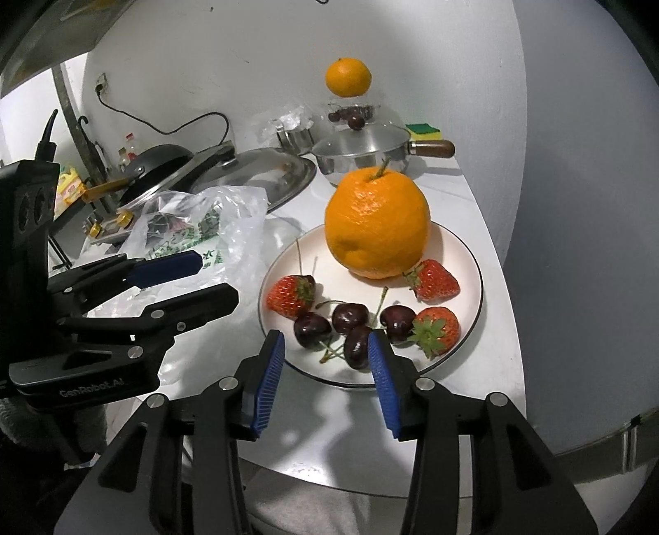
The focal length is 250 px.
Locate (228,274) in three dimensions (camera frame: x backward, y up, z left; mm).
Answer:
(-224, -4, 91)

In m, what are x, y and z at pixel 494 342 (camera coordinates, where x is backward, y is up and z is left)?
(-0.163, -0.057, -0.133)

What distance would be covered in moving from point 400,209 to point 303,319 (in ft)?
0.353

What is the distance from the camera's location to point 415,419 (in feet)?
0.217

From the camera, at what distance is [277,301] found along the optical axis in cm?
19.2

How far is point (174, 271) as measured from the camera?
0.162 metres

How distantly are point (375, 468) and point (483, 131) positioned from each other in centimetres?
71.9

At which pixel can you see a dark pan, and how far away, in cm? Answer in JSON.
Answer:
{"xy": [165, 159], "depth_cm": 57.3}

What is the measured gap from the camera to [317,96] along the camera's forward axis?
55.3cm

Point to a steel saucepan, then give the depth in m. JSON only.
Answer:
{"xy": [363, 159], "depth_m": 0.330}

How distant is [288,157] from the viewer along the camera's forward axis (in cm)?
45.7

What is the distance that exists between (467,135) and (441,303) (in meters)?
0.568

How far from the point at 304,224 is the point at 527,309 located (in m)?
0.465

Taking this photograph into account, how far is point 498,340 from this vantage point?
16.3 cm

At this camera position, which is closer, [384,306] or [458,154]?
[384,306]

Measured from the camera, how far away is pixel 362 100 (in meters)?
0.435

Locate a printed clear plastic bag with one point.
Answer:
[214,222]

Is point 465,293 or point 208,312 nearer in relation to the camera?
point 208,312

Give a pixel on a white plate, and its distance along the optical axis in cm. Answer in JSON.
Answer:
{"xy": [453, 255], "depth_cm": 20.8}

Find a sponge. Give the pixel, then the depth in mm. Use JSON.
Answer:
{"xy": [423, 131], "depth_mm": 489}

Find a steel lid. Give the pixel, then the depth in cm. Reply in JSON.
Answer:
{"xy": [264, 171], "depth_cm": 42.4}

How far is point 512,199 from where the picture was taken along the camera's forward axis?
59.2 cm

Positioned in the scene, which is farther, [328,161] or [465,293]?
[328,161]
